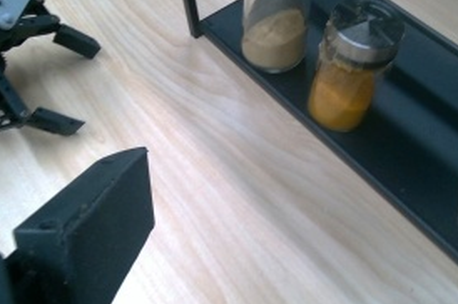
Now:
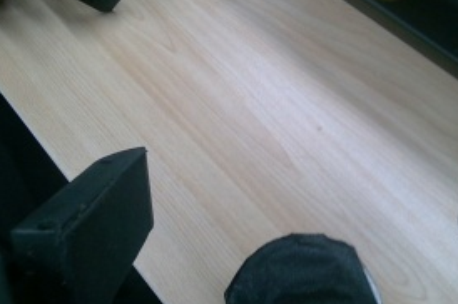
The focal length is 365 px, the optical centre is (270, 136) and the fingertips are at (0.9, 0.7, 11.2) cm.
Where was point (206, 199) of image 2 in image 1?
out of view
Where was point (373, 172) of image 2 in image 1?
out of view
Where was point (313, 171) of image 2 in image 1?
out of view
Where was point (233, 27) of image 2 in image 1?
[188, 153]
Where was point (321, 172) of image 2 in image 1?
out of view
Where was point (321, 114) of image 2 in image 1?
[264, 255]
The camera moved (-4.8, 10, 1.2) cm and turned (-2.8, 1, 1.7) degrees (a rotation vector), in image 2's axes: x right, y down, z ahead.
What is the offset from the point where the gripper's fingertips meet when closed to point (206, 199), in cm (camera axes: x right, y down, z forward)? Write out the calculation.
In image 1: out of view, so can't triangulate
Depth ~ 25.2 cm
Right of the camera = (x - centre x) * depth / focal length = (206 - 270) * 25.2 / 365 = -4.4 cm
Down from the camera = (y - centre y) * depth / focal length = (199 - 136) * 25.2 / 365 = 4.3 cm
Offset = (right, down, depth) - fingertips = (-4.4, 4.3, 25.2) - (0.9, 0.7, 11.2) = (-5.3, 3.6, 14.0) cm
Would closing now pinch that exact spot? no
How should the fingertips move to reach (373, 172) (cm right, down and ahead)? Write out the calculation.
In image 1: out of view, so can't triangulate
Depth ~ 26.7 cm
Right of the camera = (x - centre x) * depth / focal length = (373 - 270) * 26.7 / 365 = 7.5 cm
Down from the camera = (y - centre y) * depth / focal length = (172 - 136) * 26.7 / 365 = 2.6 cm
Offset = (right, down, depth) - fingertips = (7.5, 2.6, 26.7) - (0.9, 0.7, 11.2) = (6.6, 1.9, 15.5) cm
Would closing now pinch that exact spot? no
